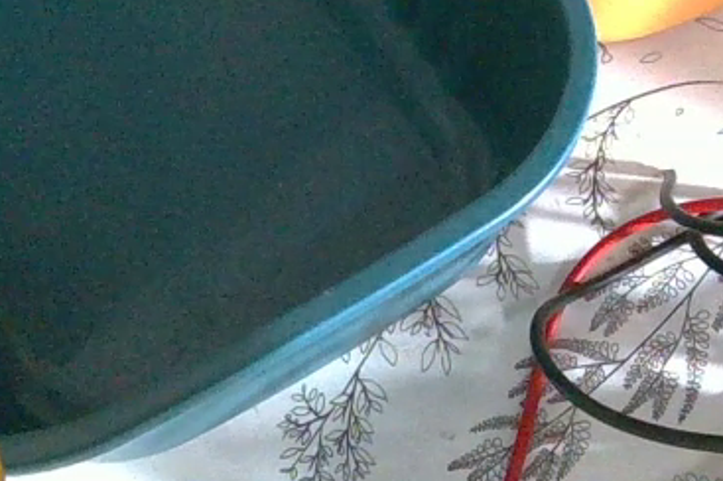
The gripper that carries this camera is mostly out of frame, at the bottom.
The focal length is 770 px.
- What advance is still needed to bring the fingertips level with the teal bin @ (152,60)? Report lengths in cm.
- 15.5 cm.
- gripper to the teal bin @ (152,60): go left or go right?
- Left.
